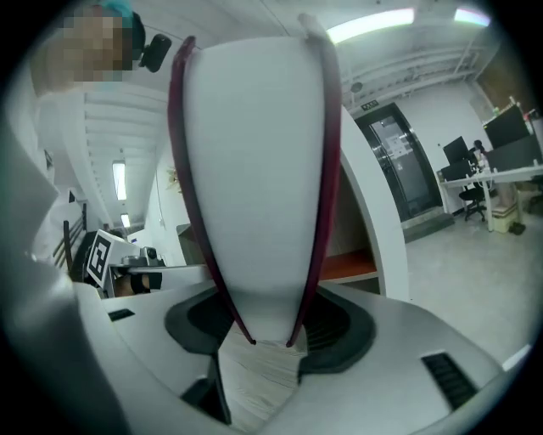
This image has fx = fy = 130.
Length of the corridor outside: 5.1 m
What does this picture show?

A fisheye view from your gripper shows a large white shape with maroon edges up close, with a bright office-like room, a dark door and desks behind it.

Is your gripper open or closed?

It isn't fully closed, as there is a gap between its two sides.

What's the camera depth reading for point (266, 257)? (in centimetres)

About 6.1 centimeters.

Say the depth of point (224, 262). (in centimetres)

About 6.4 centimeters.

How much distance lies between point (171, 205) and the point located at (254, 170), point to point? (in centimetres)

About 148.4 centimeters.

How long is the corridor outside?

5.1 m

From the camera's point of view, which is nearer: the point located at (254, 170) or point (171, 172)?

The point located at (254, 170).

